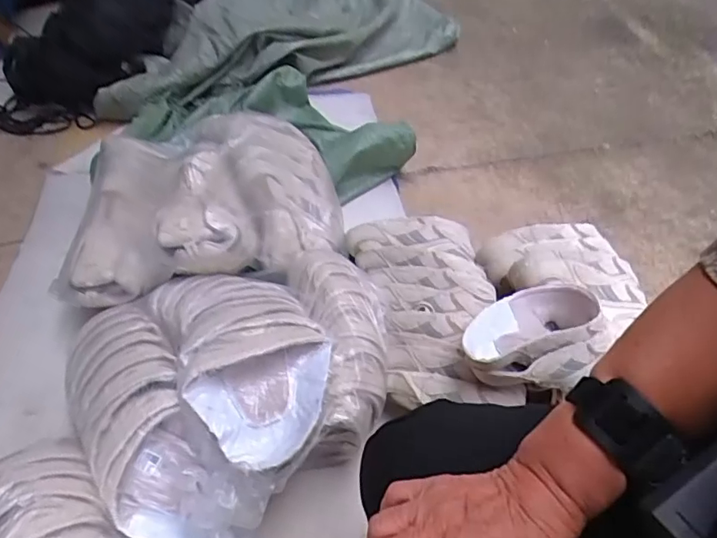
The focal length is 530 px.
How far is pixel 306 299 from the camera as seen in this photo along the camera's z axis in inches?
31.29

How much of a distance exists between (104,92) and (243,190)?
64.9 centimetres

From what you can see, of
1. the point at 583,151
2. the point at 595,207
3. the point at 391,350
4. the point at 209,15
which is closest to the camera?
the point at 391,350

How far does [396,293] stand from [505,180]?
510 millimetres

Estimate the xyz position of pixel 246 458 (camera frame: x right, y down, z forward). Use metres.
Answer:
(-0.129, 0.219, 0.613)

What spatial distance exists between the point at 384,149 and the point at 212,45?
0.602 metres

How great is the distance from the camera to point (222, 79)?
4.573 feet

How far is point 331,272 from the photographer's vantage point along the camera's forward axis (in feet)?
2.635

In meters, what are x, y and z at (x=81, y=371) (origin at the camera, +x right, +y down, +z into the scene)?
(-0.393, 0.146, 0.754)

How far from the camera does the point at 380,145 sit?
112.0 centimetres

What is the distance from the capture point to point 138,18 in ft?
4.685

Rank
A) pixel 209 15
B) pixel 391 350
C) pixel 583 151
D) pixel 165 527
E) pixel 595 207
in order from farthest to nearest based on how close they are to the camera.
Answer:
pixel 209 15 > pixel 583 151 > pixel 595 207 > pixel 391 350 > pixel 165 527

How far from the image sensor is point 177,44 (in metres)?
1.434

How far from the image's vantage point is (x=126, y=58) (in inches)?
60.63

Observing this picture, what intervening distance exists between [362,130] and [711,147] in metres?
0.872

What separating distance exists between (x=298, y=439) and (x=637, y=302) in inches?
21.75

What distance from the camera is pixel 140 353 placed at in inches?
28.54

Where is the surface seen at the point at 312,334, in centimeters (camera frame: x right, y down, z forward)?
(-6.1, 8.8, 70.9)

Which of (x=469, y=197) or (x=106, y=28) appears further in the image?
(x=106, y=28)

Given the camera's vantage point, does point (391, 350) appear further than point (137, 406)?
Yes

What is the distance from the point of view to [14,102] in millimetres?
1518

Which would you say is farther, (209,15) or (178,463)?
(209,15)

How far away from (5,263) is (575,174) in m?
1.232
